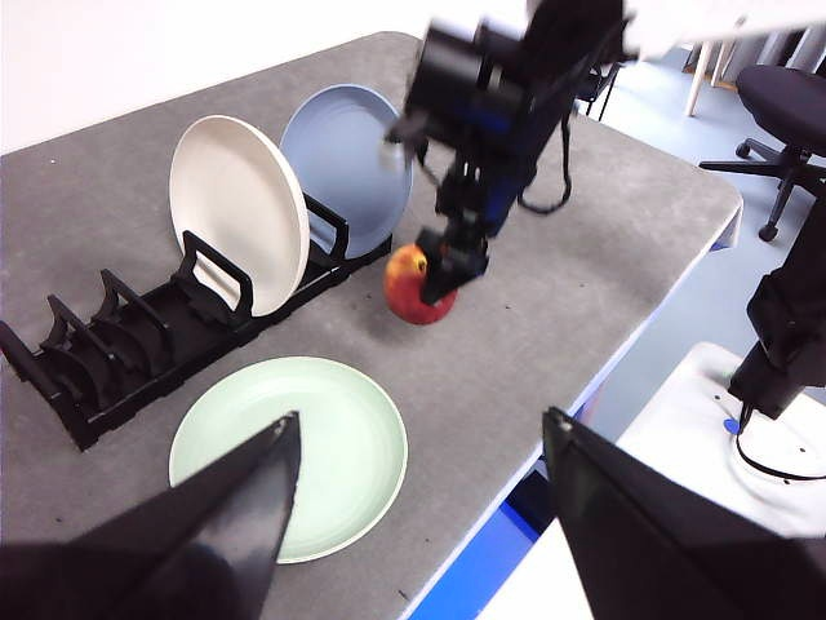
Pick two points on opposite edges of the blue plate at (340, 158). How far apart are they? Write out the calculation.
Actual size ≈ 18.8 cm
Edges: (313, 95), (397, 224)
Size in pixels = √((397 - 313)² + (224 - 95)²) = 154 px
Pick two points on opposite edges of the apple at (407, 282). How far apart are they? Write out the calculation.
Actual size ≈ 7.8 cm
Edges: (389, 261), (440, 318)
Size in pixels = √((440 - 389)² + (318 - 261)²) = 76 px
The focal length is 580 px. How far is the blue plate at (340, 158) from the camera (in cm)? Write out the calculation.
Distance = focal length × actual size / size in pixels = 580 × 18.8 / 154 = 70.8 cm
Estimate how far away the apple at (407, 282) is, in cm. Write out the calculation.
Distance = focal length × actual size / size in pixels = 580 × 7.8 / 76 = 59.5 cm
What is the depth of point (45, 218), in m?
0.720
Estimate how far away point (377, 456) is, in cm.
53.8
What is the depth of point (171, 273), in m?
0.681
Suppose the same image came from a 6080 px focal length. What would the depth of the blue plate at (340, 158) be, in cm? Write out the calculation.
Distance = focal length × actual size / size in pixels = 6080 × 18.8 / 154 = 742.2 cm
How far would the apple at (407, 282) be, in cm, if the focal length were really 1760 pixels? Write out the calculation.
Distance = focal length × actual size / size in pixels = 1760 × 7.8 / 76 = 180.6 cm
